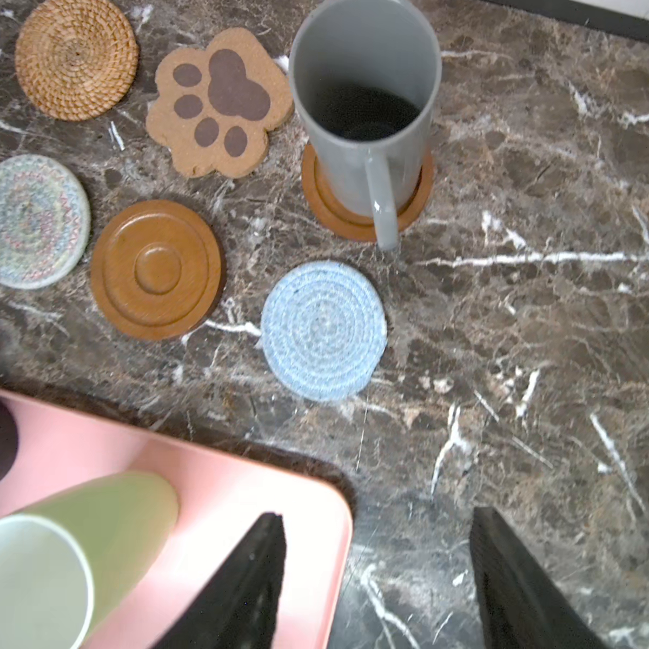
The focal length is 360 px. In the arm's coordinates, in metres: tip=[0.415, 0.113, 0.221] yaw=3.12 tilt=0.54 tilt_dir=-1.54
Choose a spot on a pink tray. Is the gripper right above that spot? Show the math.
Pink tray: at (73, 447)
Going straight down, the gripper lands at: (382, 406)
Gap right in the picture ≈ -0.259 m
Gap up in the picture ≈ -0.032 m
Picture right, in the arm's axes = (cos(yaw), sin(yaw)) = (cos(3.12), sin(3.12)) = (-1.000, 0.022)
Picture up, in the arm's axes = (-sin(yaw), cos(yaw)) = (-0.022, -1.000)
Move = gap right × picture right + gap up × picture up = -0.259 × (-1.000, 0.022) + (-0.032) × (-0.022, -1.000) = (0.260, 0.026) m
New position = tip + move = (0.415, 0.113) + (0.260, 0.026) = (0.675, 0.139) m
Distance to move = √(0.260² + 0.026²) = 0.261 m
Lined up (within 0.02 m)? 0.261 ≥ 0.02, so no
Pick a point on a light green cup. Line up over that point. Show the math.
Light green cup: at (45, 571)
Going straight down, the gripper lands at: (382, 406)
Gap right in the picture ≈ -0.220 m
Gap up in the picture ≈ -0.090 m
Picture right, in the arm's axes = (cos(yaw), sin(yaw)) = (cos(3.12), sin(3.12)) = (-1.000, 0.022)
Picture up, in the arm's axes = (-sin(yaw), cos(yaw)) = (-0.022, -1.000)
Move = gap right × picture right + gap up × picture up = -0.220 × (-1.000, 0.022) + (-0.090) × (-0.022, -1.000) = (0.222, 0.085) m
New position = tip + move = (0.415, 0.113) + (0.222, 0.085) = (0.637, 0.198) m
Distance to move = √(0.222² + 0.085²) = 0.238 m
Lined up before moving (within 0.02 m)? 0.238 ≥ 0.02, so no
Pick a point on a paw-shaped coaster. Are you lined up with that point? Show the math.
Paw-shaped coaster: at (225, 95)
Going straight down, the gripper lands at: (382, 406)
Gap right in the picture ≈ -0.132 m
Gap up in the picture ≈ 0.246 m
Picture right, in the arm's axes = (cos(yaw), sin(yaw)) = (cos(3.12), sin(3.12)) = (-1.000, 0.022)
Picture up, in the arm's axes = (-sin(yaw), cos(yaw)) = (-0.022, -1.000)
Move = gap right × picture right + gap up × picture up = -0.132 × (-1.000, 0.022) + 0.246 × (-0.022, -1.000) = (0.127, -0.249) m
New position = tip + move = (0.415, 0.113) + (0.127, -0.249) = (0.542, -0.136) m
Distance to move = √(0.127² + (-0.249)²) = 0.280 m
Lined up (within 0.02 m)? 0.280 ≥ 0.02, so no
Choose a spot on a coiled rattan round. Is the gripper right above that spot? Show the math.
Coiled rattan round: at (77, 44)
Going straight down, the gripper lands at: (382, 406)
Gap right in the picture ≈ -0.263 m
Gap up in the picture ≈ 0.292 m
Picture right, in the arm's axes = (cos(yaw), sin(yaw)) = (cos(3.12), sin(3.12)) = (-1.000, 0.022)
Picture up, in the arm's axes = (-sin(yaw), cos(yaw)) = (-0.022, -1.000)
Move = gap right × picture right + gap up × picture up = -0.263 × (-1.000, 0.022) + 0.292 × (-0.022, -1.000) = (0.257, -0.298) m
New position = tip + move = (0.415, 0.113) + (0.257, -0.298) = (0.672, -0.185) m
Distance to move = √(0.257² + (-0.298)²) = 0.394 m
Lined up (within 0.02 m)? 0.394 ≥ 0.02, so no
